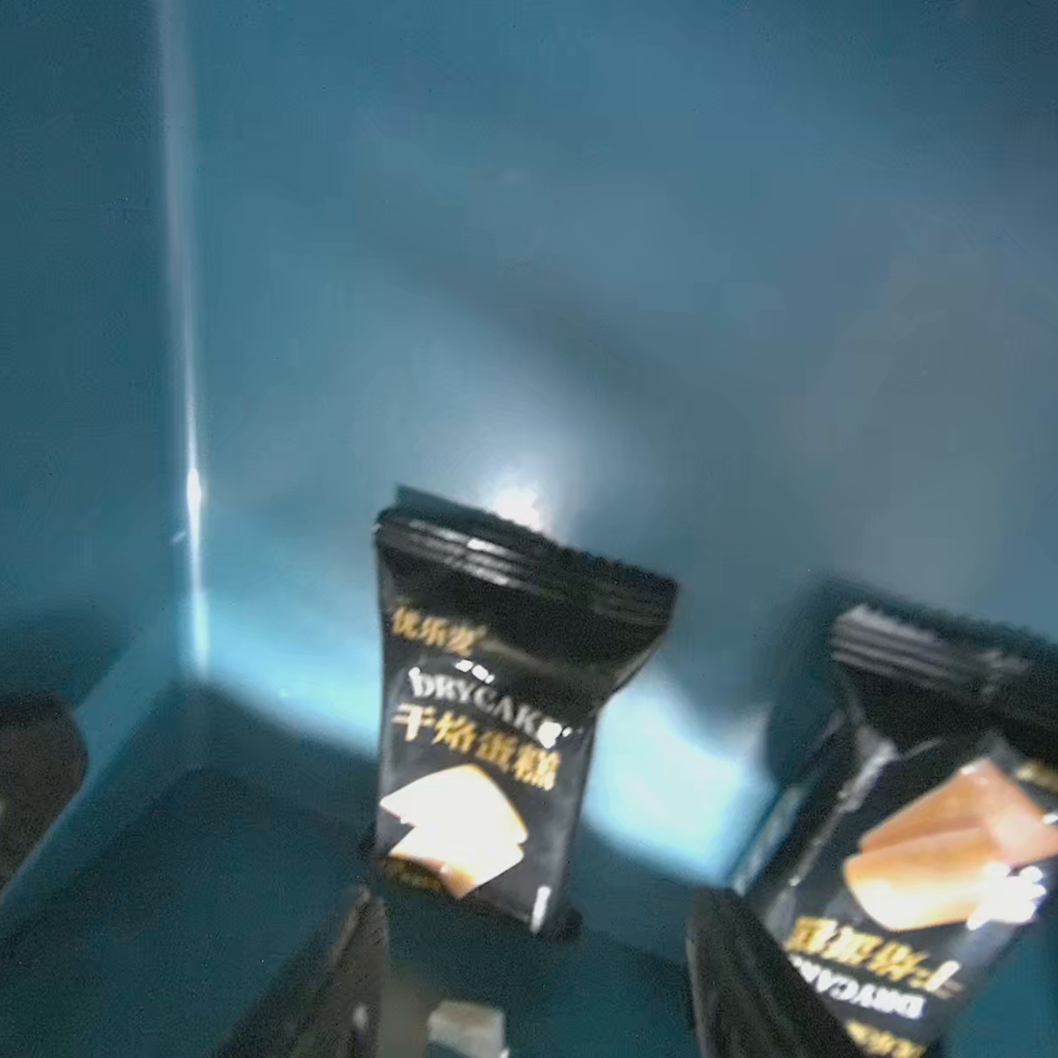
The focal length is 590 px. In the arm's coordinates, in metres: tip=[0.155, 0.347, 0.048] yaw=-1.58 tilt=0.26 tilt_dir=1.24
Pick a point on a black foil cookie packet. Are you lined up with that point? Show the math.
Black foil cookie packet: at (520, 626)
Spot straight below the gripper: (602, 763)
Offset right in the picture ~ -0.015 m
Offset up in the picture ~ 0.032 m
Picture right, in the arm's axes = (cos(yaw), sin(yaw)) = (cos(-1.58), sin(-1.58)) = (-0.009, -1.000)
Picture up, in the arm's axes = (-sin(yaw), cos(yaw)) = (1.000, -0.009)
Move = offset right * picture right + offset up * picture up = -0.015 * (-0.009, -1.000) + 0.032 * (1.000, -0.009) = (0.032, 0.015) m
Target = tip + move = (0.155, 0.347) + (0.032, 0.015) = (0.187, 0.362) m
Length of the move = sqrt(0.032**2 + 0.015**2) = 0.035 m
Lined up (within 0.02 m)? 0.035 >= 0.02, so no
